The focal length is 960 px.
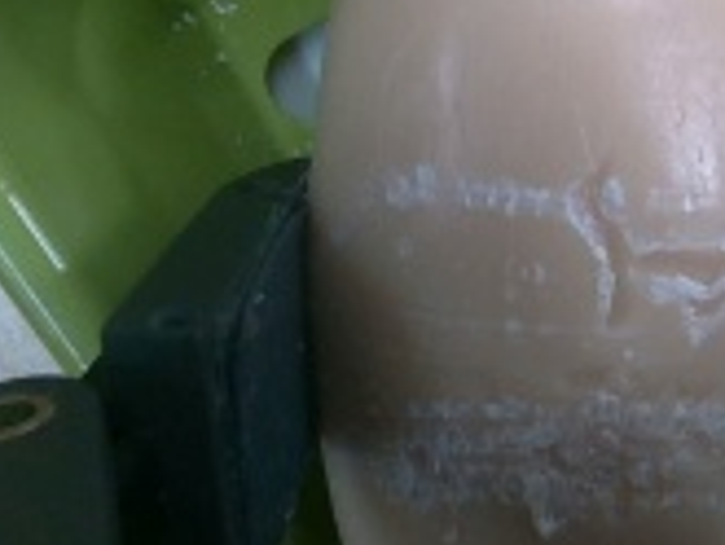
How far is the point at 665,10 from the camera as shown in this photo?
0.068 metres

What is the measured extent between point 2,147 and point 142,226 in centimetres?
1.6

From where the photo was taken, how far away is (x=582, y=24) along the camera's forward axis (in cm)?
6.9

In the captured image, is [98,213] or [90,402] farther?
[98,213]

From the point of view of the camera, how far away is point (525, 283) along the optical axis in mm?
74

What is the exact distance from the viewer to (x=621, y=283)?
0.236 feet

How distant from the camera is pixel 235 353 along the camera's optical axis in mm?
72

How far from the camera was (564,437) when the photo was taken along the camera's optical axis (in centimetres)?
7.7

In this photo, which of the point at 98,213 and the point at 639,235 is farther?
the point at 98,213

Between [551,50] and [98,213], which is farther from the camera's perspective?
[98,213]

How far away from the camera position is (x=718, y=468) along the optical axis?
0.076m

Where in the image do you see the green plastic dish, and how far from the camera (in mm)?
[2, 68], 90 mm

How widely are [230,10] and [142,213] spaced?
0.027 meters

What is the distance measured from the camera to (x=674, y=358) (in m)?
0.073

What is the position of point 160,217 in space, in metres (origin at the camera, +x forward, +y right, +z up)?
(0.103, -0.020, 0.006)

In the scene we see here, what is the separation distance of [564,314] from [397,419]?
0.74 inches

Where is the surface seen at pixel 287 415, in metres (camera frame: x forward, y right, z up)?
(0.084, -0.006, -0.012)

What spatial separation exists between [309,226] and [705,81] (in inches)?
1.49
